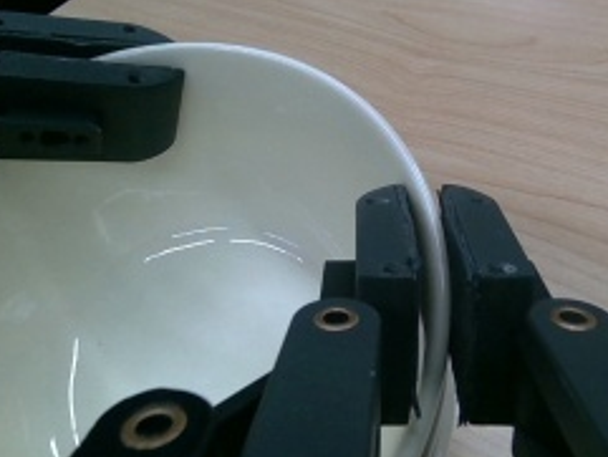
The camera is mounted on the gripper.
1. What is the depth value of the spot at 500,82?
~26.3 cm.
2. Need to know if the spot at 74,379 is further from the camera than the spot at 364,79.
No.
3. Work out how far the spot at 551,266 is from the camera's viewpoint.
~19.7 cm.
4. The spot at 462,175 vs the spot at 208,36: is the first one farther from the camera?
No.
5. What's the z-distance of the spot at 445,31 from the camera?
~30.2 cm.
6. What is the direct line distance between the spot at 551,266 and the spot at 364,79?
~15.1 cm.
7. I'd like to know the distance between the spot at 500,82 and the spot at 445,31.
~5.8 cm.
8. What distance is there between the spot at 208,36 and the spot at 462,175?
~21.7 cm.
